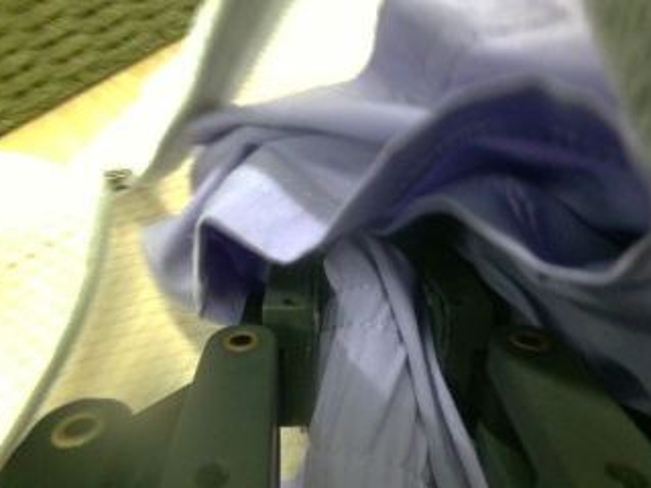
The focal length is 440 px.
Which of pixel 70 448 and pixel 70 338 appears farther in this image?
pixel 70 338

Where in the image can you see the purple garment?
[499, 153]

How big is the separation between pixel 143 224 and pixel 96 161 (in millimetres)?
63

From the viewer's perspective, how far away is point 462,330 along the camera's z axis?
72 mm

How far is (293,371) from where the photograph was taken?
2.91 inches

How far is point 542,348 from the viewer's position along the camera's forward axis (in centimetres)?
6.6

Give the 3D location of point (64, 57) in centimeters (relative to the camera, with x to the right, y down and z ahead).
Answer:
(-14.5, -10.4, 24.2)

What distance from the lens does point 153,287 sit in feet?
0.54

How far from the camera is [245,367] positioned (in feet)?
0.20

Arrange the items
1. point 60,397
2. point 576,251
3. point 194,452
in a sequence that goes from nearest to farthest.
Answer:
point 194,452
point 576,251
point 60,397

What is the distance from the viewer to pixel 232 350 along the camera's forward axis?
0.07m

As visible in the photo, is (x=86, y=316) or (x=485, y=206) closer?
(x=485, y=206)

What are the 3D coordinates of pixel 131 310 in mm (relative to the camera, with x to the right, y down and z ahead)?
(-71, 24, 160)

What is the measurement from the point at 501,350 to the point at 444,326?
0.035 feet

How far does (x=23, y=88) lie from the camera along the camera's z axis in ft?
0.78

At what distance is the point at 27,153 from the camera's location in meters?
0.23
